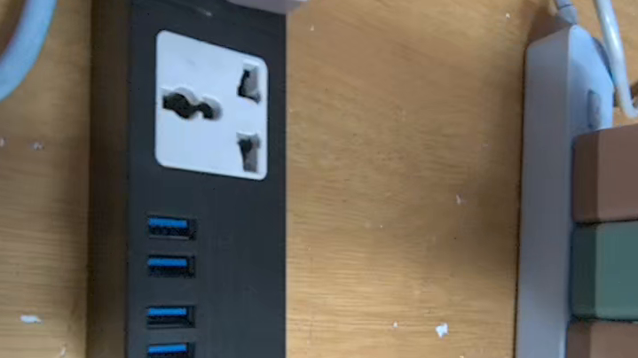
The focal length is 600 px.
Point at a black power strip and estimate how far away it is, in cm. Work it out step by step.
Position in the image: (185, 92)
Opposite edges: (91, 98), (284, 99)
Span in pixels = sqrt((284 - 91)^2 + (99 - 98)^2) = 193 px
Actual span ≈ 5.5 cm
Depth = focal length * actual span / span in pixels = 600 * 5.5 / 193 = 17.1 cm
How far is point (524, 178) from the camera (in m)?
0.301
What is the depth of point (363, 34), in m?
0.243
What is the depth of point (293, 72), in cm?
22.1
